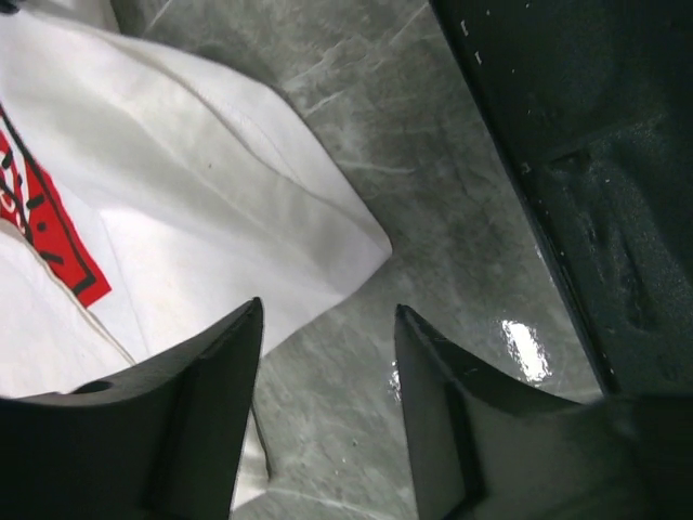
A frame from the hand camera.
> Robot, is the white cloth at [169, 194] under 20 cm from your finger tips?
Yes.
